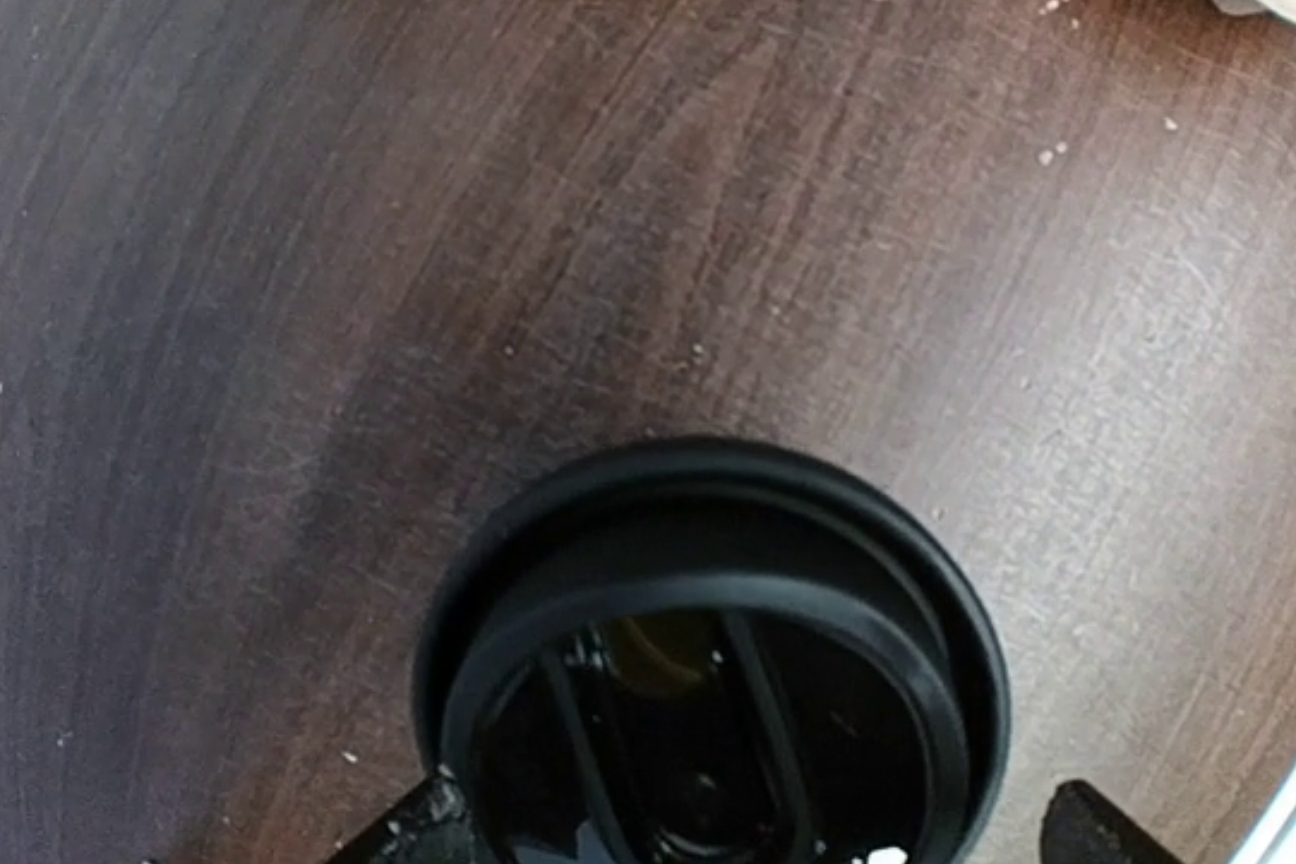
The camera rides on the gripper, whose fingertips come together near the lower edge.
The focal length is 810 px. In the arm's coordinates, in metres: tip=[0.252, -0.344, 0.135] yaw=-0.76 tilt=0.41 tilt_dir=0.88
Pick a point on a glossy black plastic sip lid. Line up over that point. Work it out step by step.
Glossy black plastic sip lid: at (714, 699)
Where the gripper would land: (758, 816)
Gap right in the image ~ -0.006 m
Gap up in the image ~ 0.016 m
Image right, in the arm's axes = (cos(yaw), sin(yaw)) = (cos(-0.76), sin(-0.76)) = (0.725, -0.689)
Image up, in the arm's axes = (-sin(yaw), cos(yaw)) = (0.689, 0.725)
Move = gap right * image right + gap up * image up = -0.006 * (0.725, -0.689) + 0.016 * (0.689, 0.725) = (0.007, 0.016) m
New position = tip + move = (0.252, -0.344) + (0.007, 0.016) = (0.259, -0.328) m
Length of the move = sqrt(0.007**2 + 0.016**2) = 0.017 m
Lined up already (within 0.02 m)? 0.017 < 0.02, so yes
